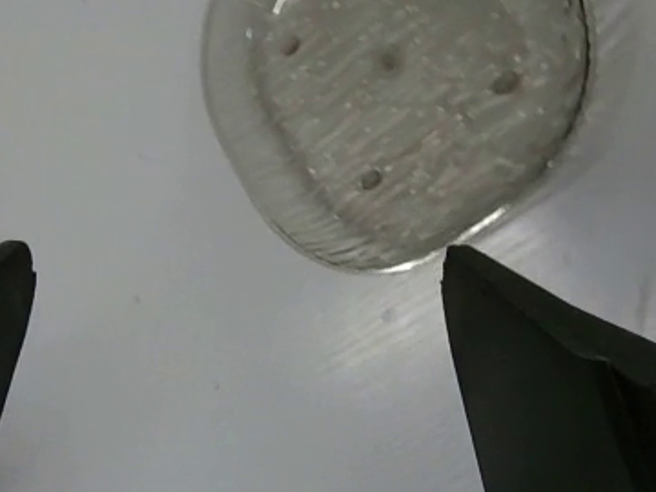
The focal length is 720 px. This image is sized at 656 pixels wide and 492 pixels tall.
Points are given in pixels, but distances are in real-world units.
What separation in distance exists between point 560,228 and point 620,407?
170mm

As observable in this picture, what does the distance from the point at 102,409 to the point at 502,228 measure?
24.1 cm

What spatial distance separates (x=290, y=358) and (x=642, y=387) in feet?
0.776

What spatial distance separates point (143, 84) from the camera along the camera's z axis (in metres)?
0.336

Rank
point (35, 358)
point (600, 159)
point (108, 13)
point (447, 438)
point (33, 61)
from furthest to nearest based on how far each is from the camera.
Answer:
point (35, 358)
point (33, 61)
point (108, 13)
point (447, 438)
point (600, 159)

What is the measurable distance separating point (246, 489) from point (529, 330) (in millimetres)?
257

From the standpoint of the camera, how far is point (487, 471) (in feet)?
0.421

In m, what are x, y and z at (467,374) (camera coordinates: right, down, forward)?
(0.025, 0.023, 0.137)

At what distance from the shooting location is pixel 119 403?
1.233ft

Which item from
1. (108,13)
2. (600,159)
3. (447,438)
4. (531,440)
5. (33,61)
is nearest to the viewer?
(531,440)

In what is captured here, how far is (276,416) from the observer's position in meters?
0.319

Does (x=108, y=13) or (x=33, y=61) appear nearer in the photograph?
(x=108, y=13)

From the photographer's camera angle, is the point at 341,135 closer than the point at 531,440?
No

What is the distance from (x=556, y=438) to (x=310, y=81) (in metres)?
0.210

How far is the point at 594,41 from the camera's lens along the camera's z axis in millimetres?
225

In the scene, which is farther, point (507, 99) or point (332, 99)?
point (332, 99)

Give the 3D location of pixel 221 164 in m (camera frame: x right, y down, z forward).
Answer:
(-0.048, -0.036, 0.316)

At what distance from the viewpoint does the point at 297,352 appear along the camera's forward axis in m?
0.308

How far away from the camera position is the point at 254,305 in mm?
317

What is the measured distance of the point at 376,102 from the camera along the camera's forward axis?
10.64 inches

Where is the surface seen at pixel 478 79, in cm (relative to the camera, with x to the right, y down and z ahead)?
(5.2, -5.8, 24.8)

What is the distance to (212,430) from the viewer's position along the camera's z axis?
0.340 m
